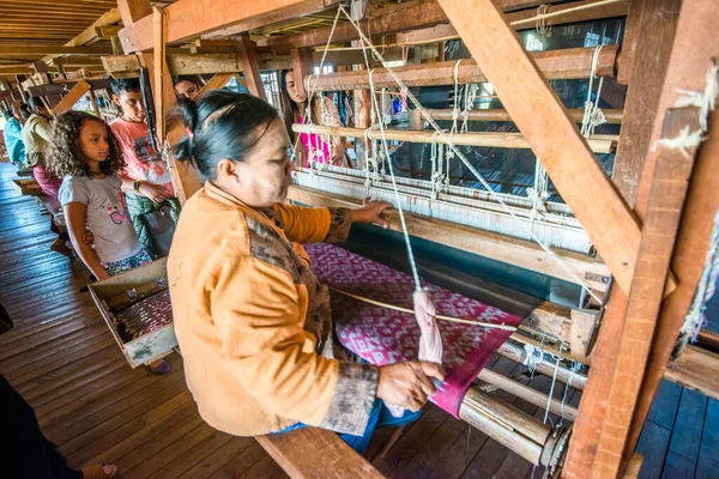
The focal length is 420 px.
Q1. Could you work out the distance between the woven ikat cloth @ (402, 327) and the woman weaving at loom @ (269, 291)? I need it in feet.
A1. 1.7

